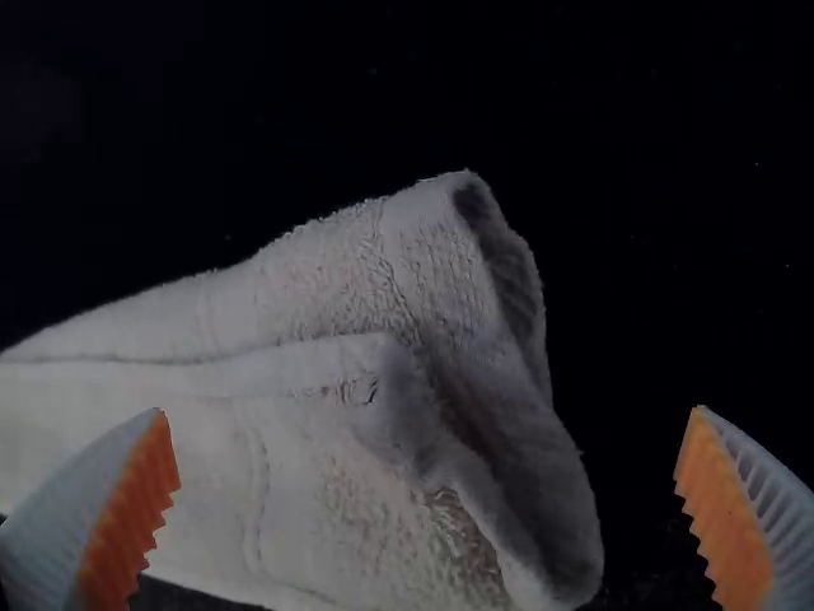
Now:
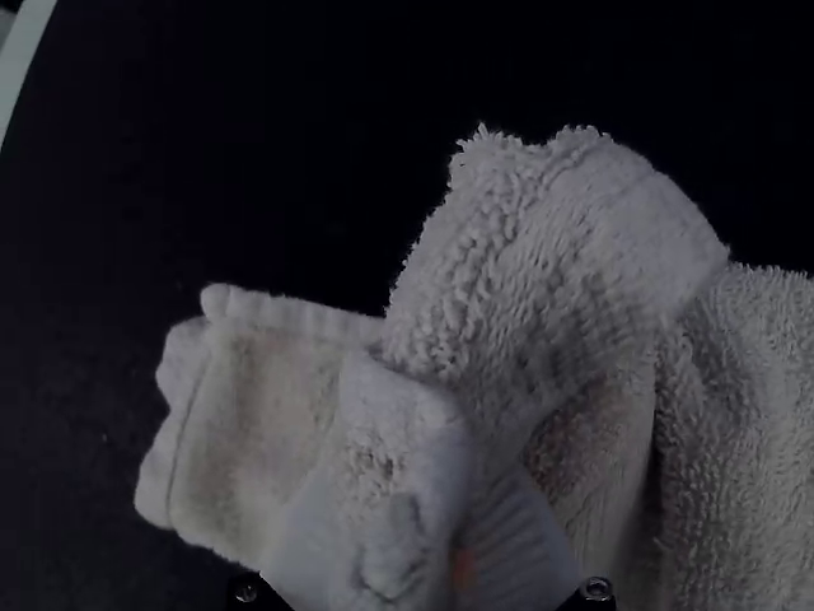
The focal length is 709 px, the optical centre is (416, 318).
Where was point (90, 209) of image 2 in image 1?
out of view
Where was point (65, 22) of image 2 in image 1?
out of view
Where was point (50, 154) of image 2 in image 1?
out of view
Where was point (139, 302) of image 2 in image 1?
out of view
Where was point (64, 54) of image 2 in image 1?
out of view
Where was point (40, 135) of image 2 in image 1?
out of view
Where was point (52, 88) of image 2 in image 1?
out of view
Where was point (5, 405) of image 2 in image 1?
out of view
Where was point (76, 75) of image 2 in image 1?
out of view
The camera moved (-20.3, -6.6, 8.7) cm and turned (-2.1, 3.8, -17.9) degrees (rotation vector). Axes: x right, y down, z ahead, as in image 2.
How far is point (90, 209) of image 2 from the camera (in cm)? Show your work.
In image 1: out of view, so can't triangulate
Depth by eye ≈ 34.6 cm
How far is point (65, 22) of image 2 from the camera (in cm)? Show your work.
In image 1: out of view, so can't triangulate
Depth by eye ≈ 45.3 cm
